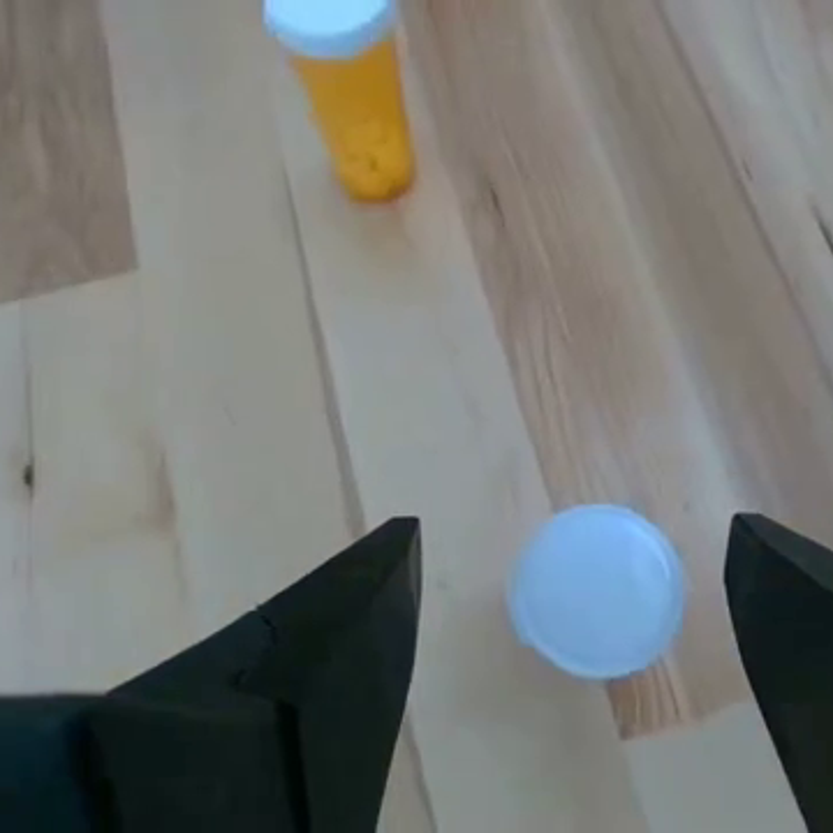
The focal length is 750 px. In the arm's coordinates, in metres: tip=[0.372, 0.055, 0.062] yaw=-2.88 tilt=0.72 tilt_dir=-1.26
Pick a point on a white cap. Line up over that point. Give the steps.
White cap: pixel (598, 591)
Going straight down, the gripper lands at: (580, 557)
Offset right in the picture: about 0.002 m
Offset up in the picture: about -0.005 m
Picture right, in the arm's axes = (cos(yaw), sin(yaw)) = (cos(-2.88), sin(-2.88)) = (-0.966, -0.259)
Picture up, in the arm's axes = (-sin(yaw), cos(yaw)) = (0.259, -0.966)
Move = offset right * picture right + offset up * picture up = 0.002 * (-0.966, -0.259) + (-0.005) * (0.259, -0.966) = (-0.003, 0.004) m
Target = tip + move = (0.372, 0.055) + (-0.003, 0.004) = (0.369, 0.059) m
Length of the move = sqrt((-0.003)^2 + 0.004^2) = 0.005 m
Lined up before the move (within 0.02 m)? 0.005 < 0.02, so yes
